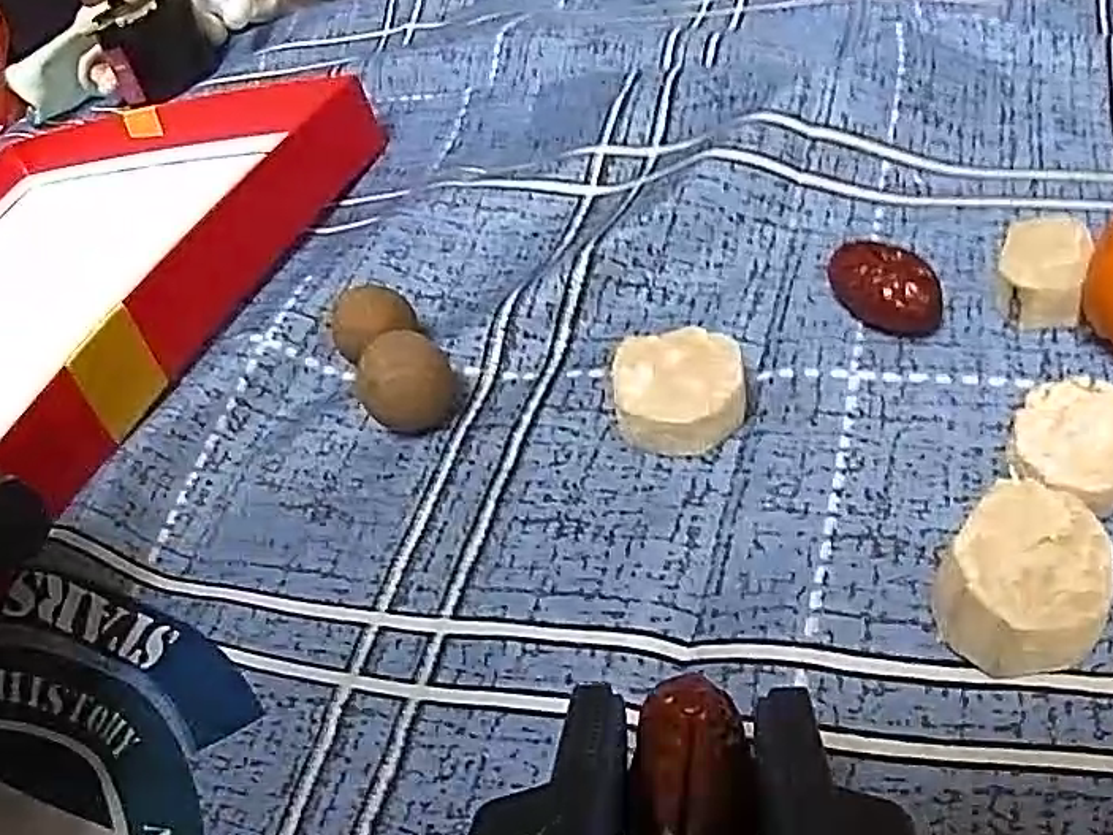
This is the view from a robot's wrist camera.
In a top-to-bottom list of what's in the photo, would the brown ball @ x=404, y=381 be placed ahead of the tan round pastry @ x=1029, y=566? yes
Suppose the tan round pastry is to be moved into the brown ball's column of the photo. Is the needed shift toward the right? no
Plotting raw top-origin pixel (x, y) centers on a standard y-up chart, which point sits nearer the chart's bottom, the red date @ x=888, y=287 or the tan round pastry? the red date
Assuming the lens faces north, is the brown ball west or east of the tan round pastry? west
